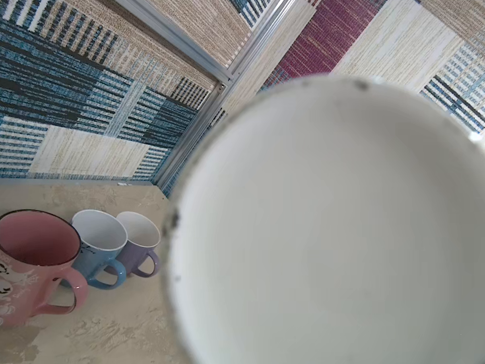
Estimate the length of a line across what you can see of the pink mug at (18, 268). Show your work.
Real span ≈ 13.3 cm
Edge pixels: (10, 211), (26, 319)
Span in pixels = √((26 − 10)² + (319 − 211)²) = 109 px
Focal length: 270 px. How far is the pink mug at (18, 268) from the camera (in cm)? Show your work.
Distance = focal length × real span / span in pixels = 270 × 13.3 / 109 = 32.9 cm
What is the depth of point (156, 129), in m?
0.732
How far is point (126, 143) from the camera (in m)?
0.690
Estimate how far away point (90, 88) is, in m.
0.525
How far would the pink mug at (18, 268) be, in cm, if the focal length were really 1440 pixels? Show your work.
Distance = focal length × real span / span in pixels = 1440 × 13.3 / 109 = 175.7 cm
